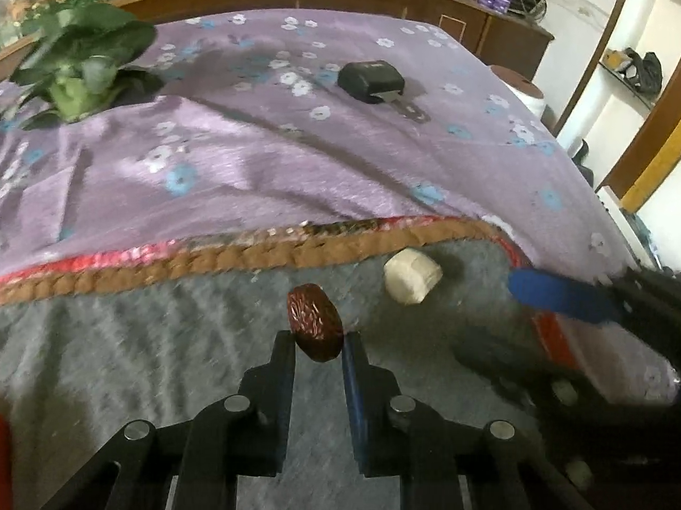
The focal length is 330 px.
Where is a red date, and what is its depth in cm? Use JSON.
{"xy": [314, 322], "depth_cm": 11.7}
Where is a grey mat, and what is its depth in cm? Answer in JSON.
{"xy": [160, 343], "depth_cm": 14.0}
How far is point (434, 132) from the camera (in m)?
0.252
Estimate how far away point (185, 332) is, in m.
0.144
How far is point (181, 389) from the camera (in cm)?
13.1
